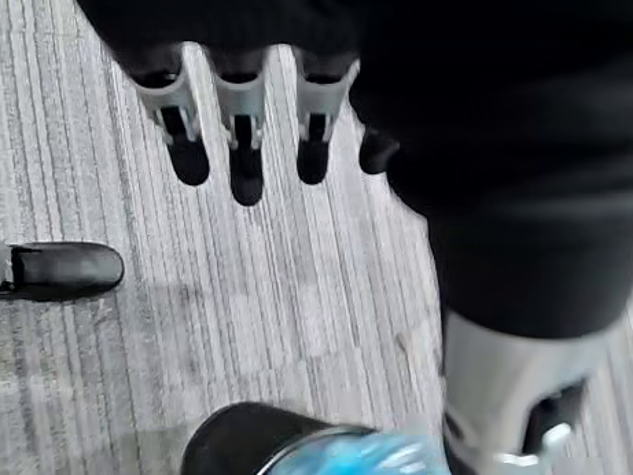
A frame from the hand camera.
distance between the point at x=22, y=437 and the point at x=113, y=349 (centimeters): 12.9
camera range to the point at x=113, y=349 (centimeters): 48.0
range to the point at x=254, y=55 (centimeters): 10.3
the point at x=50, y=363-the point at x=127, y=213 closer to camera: point at x=50, y=363
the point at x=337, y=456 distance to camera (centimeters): 28.7
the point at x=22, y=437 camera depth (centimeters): 42.1
